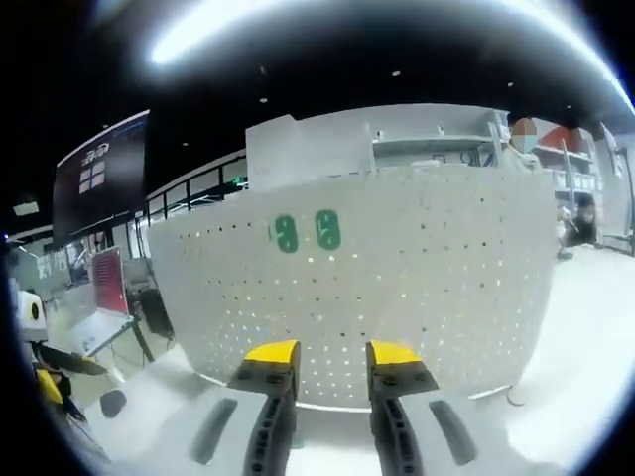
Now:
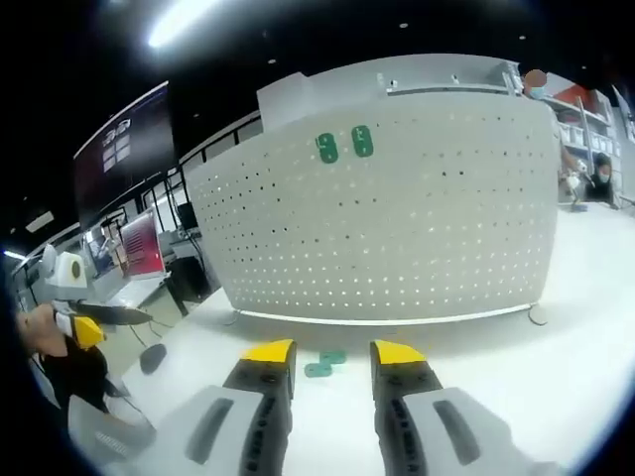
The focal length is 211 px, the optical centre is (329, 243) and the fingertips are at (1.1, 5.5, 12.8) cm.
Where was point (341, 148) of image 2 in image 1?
[302, 236]
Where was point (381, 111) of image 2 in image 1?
[350, 193]
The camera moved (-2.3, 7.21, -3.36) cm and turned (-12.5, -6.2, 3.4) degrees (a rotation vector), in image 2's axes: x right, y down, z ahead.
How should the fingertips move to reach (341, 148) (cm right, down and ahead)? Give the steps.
Same point in image 1: (302, 236)
Lens distortion: too large to triangulate
Estimated depth ~ 27.1 cm
Right of the camera ~ 1.7 cm
Down from the camera ~ -13.3 cm
From the fingertips = (right, down, depth) - fingertips = (1.7, -13.3, 27.1) - (1.1, 5.5, 12.8) = (0.6, -18.8, 14.3) cm
Between the fingers? no
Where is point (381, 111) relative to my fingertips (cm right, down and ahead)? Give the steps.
Same point in image 1: (350, 193)
Lens distortion: too large to triangulate
Estimated depth ~ 23.5 cm
Right of the camera ~ 6.9 cm
Down from the camera ~ -17.7 cm
From the fingertips = (right, down, depth) - fingertips = (6.9, -17.7, 23.5) - (1.1, 5.5, 12.8) = (5.8, -23.2, 10.7) cm
Between the fingers? no
